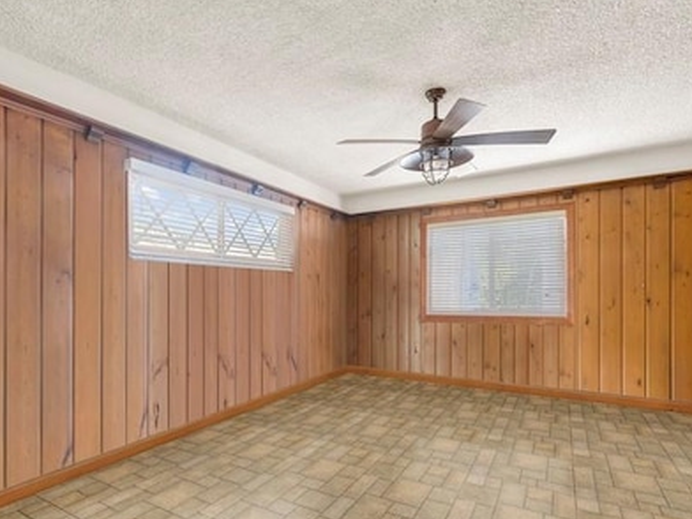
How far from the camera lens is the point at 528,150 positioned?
159 inches

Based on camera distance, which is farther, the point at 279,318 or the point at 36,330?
the point at 279,318

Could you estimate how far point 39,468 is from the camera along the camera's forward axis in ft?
6.94

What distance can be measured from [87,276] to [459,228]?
4.14 meters

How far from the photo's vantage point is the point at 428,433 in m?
3.32

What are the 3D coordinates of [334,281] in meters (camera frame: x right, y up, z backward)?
(-0.21, -0.34, -5.50)

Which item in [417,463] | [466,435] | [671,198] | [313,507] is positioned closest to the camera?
[313,507]

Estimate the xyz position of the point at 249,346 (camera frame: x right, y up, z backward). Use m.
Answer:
(-1.00, -0.90, -3.88)

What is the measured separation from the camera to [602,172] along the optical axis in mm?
4388

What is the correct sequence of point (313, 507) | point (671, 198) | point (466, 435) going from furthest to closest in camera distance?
point (671, 198)
point (466, 435)
point (313, 507)

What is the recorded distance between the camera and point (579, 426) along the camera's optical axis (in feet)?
11.8

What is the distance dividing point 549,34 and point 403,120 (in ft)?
3.68

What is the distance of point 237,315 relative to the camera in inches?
148

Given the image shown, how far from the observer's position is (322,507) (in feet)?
6.83

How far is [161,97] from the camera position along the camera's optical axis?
2728 mm

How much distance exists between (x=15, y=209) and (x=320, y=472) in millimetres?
2449

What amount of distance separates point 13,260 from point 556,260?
194 inches

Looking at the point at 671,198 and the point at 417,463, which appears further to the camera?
the point at 671,198

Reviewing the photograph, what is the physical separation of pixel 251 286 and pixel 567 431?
307 centimetres

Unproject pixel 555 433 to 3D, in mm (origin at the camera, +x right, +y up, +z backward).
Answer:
(1687, -1459, -3401)

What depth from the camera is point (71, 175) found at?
2476 mm

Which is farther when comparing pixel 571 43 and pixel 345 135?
pixel 345 135

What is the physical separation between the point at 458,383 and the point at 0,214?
474cm
